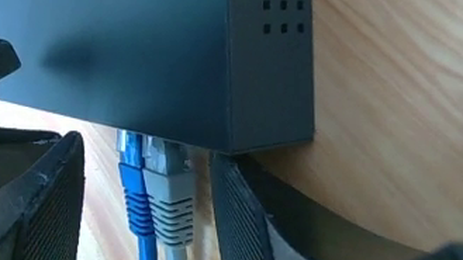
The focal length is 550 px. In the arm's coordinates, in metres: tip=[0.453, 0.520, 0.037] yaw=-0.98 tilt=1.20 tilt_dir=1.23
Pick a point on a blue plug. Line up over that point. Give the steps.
Blue plug: pixel (135, 184)
Where the gripper would land: (148, 145)
Offset right in the image ≈ -0.010 m
Offset up in the image ≈ -0.014 m
Image right, in the arm's axes = (cos(yaw), sin(yaw)) = (cos(-0.98), sin(-0.98)) = (0.557, -0.830)
Image up, in the arm's axes = (-sin(yaw), cos(yaw)) = (0.830, 0.557)
Move = offset right × image right + offset up × image up = -0.010 × (0.557, -0.830) + (-0.014) × (0.830, 0.557) = (-0.017, 0.001) m
Goal = tip + move = (0.453, 0.520) + (-0.017, 0.001) = (0.436, 0.521) m
Distance to move = √((-0.017)² + 0.001²) = 0.017 m
Lined up before moving (within 0.02 m)? 0.017 < 0.02, so yes
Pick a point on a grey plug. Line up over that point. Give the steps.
Grey plug: pixel (173, 191)
Where the gripper would land: (148, 145)
Offset right in the image ≈ 0.005 m
Offset up in the image ≈ -0.013 m
Image right, in the arm's axes = (cos(yaw), sin(yaw)) = (cos(-0.98), sin(-0.98)) = (0.557, -0.830)
Image up, in the arm's axes = (-sin(yaw), cos(yaw)) = (0.830, 0.557)
Move = offset right × image right + offset up × image up = 0.005 × (0.557, -0.830) + (-0.013) × (0.830, 0.557) = (-0.008, -0.011) m
Goal = tip + move = (0.453, 0.520) + (-0.008, -0.011) = (0.445, 0.509) m
Distance to move = √((-0.008)² + (-0.011)²) = 0.014 m
Lined up before moving (within 0.02 m)? 0.014 < 0.02, so yes
